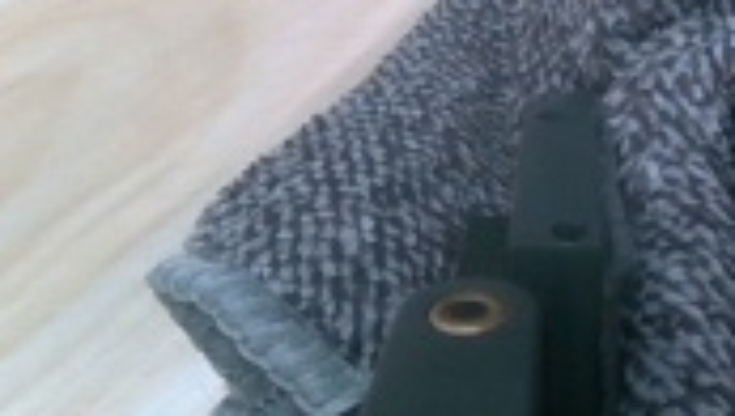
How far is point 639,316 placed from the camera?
0.082 m

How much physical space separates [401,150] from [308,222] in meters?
0.015

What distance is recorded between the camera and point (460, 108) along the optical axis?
0.115 metres

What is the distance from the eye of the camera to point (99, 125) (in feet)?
0.477

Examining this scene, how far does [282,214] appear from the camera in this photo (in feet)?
0.344

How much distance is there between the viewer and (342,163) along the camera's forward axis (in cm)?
11.0

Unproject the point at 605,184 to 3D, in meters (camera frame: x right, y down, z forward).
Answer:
(0.022, -0.002, 0.085)

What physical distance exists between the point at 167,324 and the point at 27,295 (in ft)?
0.065

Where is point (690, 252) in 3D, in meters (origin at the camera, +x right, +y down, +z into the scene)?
(0.030, 0.004, 0.082)

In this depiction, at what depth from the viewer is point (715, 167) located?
8.6 centimetres

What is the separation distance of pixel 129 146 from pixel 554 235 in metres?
0.085

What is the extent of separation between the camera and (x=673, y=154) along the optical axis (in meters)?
0.087

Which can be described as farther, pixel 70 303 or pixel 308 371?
pixel 70 303

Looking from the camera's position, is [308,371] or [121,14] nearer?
[308,371]

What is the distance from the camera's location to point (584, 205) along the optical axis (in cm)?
7.8

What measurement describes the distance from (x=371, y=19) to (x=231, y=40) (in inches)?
0.84

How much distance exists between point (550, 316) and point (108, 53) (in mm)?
98

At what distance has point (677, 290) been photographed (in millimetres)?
81

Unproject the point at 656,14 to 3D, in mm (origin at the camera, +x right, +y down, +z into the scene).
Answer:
(31, -21, 94)
